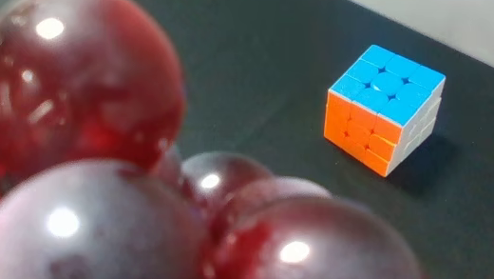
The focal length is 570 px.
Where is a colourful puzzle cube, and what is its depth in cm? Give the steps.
Position in the image: (382, 105)
Edges: (351, 154), (413, 62)
Size in pixels = √((413 - 351)² + (154 - 62)²) = 111 px
Real size ≈ 7.0 cm
Depth = focal length × real size / size in pixels = 570 × 7.0 / 111 = 35.9 cm
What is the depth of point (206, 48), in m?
0.46
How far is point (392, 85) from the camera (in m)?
0.35
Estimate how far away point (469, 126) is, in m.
0.39
